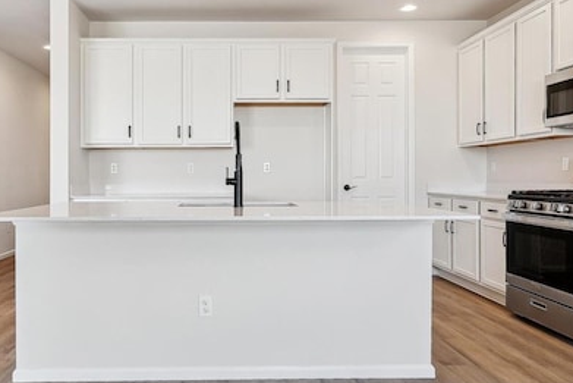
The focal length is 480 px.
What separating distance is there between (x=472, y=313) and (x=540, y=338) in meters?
0.60

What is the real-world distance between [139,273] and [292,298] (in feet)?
2.63

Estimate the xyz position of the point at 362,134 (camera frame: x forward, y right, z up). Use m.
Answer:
(4.93, 0.76, 0.58)

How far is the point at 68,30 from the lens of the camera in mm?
4114

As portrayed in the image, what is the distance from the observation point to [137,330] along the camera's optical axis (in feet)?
8.05

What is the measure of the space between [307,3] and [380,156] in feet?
5.40

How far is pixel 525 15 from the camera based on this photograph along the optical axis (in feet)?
12.8

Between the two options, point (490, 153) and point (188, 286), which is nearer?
point (188, 286)

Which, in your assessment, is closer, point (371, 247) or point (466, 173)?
point (371, 247)

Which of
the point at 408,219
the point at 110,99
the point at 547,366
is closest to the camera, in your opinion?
the point at 408,219

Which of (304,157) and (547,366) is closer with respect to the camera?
(547,366)

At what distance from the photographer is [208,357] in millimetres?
2481

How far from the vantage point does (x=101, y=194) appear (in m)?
4.71

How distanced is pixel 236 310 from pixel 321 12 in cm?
320

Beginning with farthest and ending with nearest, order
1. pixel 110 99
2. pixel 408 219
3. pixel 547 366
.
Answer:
1. pixel 110 99
2. pixel 547 366
3. pixel 408 219

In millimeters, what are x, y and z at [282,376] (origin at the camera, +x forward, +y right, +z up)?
(2485, -26, -954)

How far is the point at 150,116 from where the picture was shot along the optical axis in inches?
176

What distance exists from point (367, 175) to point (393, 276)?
8.12 feet

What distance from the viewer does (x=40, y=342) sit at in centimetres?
241

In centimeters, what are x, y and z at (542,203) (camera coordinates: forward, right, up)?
(332, 171, -8)

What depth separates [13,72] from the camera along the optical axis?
6.15 metres

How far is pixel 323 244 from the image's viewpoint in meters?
2.53

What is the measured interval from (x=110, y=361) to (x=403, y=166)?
3.49 m
